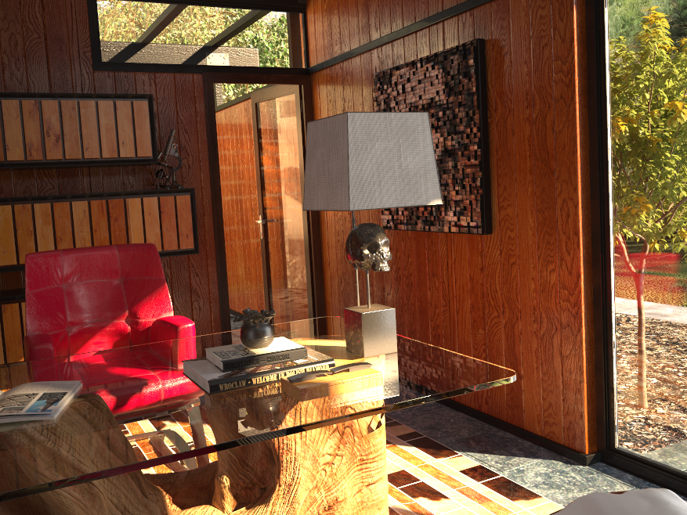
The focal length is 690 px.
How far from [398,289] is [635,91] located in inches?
71.4

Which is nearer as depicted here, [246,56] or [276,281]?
[246,56]

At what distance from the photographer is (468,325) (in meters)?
3.39

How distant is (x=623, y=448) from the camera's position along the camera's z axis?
2.71 metres

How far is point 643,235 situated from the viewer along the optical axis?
8.29 feet

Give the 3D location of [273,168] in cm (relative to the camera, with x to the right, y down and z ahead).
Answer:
(-51, -66, 511)

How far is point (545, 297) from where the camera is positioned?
2.90 metres

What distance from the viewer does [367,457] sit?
2.14 meters

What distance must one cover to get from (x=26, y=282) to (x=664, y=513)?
2.50m

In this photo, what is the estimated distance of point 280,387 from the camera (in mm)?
1863

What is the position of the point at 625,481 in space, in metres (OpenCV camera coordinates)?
(1.06, 0.84, 2.61)

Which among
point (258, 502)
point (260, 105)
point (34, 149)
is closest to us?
point (258, 502)

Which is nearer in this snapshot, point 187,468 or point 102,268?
point 187,468

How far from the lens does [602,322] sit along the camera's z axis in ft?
8.91

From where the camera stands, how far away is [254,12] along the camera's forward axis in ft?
14.8

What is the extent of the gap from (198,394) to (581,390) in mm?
1628

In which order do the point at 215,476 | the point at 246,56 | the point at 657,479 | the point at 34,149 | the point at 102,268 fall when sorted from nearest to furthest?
the point at 215,476
the point at 657,479
the point at 102,268
the point at 34,149
the point at 246,56

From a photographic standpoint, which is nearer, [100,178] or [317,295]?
[100,178]

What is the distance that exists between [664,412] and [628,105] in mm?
1128

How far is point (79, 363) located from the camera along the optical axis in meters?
2.28

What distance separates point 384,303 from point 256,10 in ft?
6.86

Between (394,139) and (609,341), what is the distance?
4.37ft

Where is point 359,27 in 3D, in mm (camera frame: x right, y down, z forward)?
(96, -1349, 4042)
